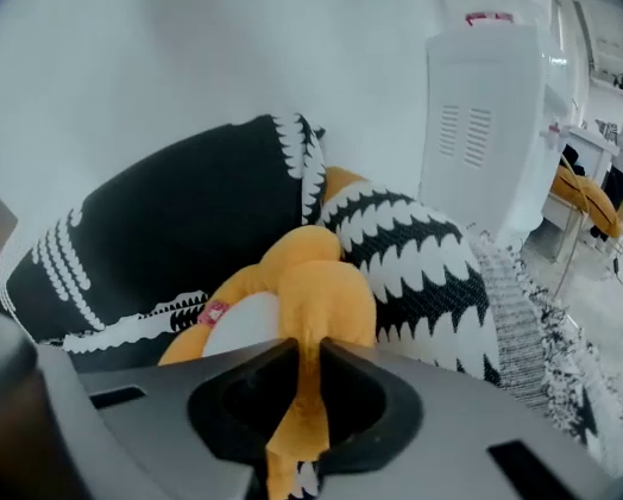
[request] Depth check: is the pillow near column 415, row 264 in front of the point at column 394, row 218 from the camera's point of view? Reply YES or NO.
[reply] YES
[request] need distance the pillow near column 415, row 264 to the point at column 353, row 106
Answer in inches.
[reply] About 14.8 in
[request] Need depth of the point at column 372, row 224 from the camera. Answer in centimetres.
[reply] About 19.1 cm
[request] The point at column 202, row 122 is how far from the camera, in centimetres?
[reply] About 26.6 cm
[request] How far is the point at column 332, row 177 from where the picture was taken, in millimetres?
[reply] About 298 mm
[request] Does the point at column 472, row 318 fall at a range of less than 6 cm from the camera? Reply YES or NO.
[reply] NO
